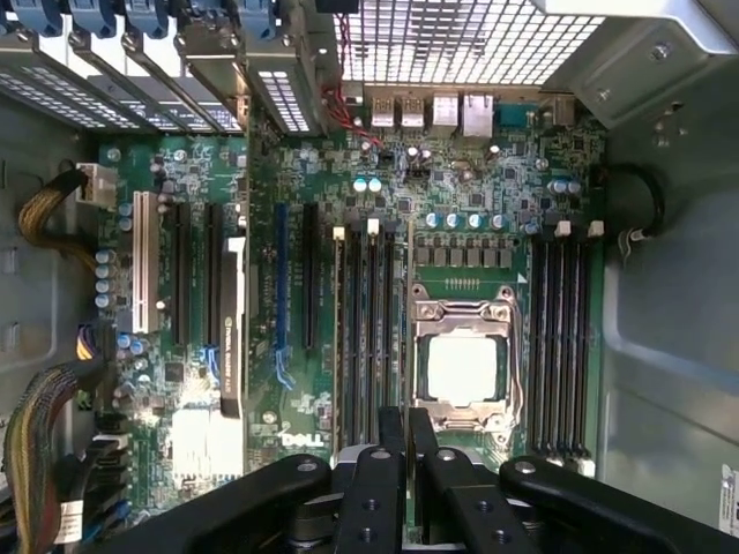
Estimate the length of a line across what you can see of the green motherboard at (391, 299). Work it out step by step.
Real span: about 30.7 cm
Endpoints: (115, 321), (599, 284)
Apparent span = sqrt((599 - 115)^2 + (321 - 284)^2) = 485 px
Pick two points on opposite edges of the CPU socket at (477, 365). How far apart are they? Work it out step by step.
Real span: about 6.6 cm
Endpoints: (415, 367), (519, 364)
Apparent span = sqrt((519 - 415)^2 + (367 - 364)^2) = 104 px
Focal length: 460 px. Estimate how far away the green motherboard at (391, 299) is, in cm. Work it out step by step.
Distance = focal length * real span / apparent span = 460 * 30.7 / 485 = 29.1 cm
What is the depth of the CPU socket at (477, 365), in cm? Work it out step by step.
Distance = focal length * real span / apparent span = 460 * 6.6 / 104 = 29.2 cm
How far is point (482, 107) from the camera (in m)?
0.26
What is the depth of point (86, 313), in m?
0.28
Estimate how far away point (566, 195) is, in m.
0.29
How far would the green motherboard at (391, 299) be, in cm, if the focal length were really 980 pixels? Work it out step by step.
Distance = focal length * real span / apparent span = 980 * 30.7 / 485 = 62.0 cm
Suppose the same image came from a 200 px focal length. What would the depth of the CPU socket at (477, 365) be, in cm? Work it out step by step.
Distance = focal length * real span / apparent span = 200 * 6.6 / 104 = 12.7 cm
